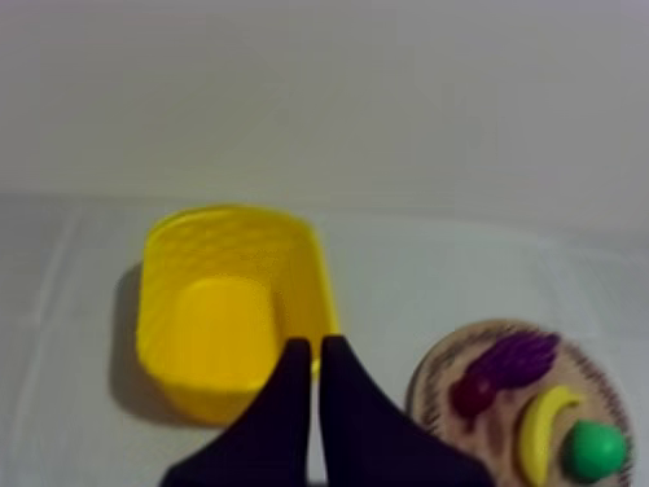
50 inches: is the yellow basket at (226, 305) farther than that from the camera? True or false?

False.

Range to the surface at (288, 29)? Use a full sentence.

The surface at (288, 29) appears at a camera distance of 22.8 inches.

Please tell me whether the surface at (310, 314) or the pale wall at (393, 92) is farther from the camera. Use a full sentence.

Of the two, the surface at (310, 314) and the pale wall at (393, 92), the farther is the pale wall at (393, 92).

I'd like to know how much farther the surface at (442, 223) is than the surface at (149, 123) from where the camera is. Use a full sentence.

Along the optical axis, the surface at (442, 223) is offset behind the surface at (149, 123) by 6.5 inches.

